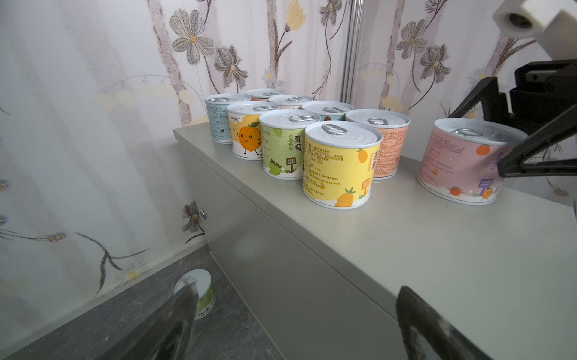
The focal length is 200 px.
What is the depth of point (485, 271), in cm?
13.9
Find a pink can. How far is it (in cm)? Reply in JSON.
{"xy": [467, 146], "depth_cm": 18.1}
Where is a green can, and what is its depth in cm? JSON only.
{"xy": [283, 124], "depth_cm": 22.2}
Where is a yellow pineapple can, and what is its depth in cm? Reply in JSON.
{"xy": [341, 144], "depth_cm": 16.9}
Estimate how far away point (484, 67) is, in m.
0.57
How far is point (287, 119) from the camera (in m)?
0.24
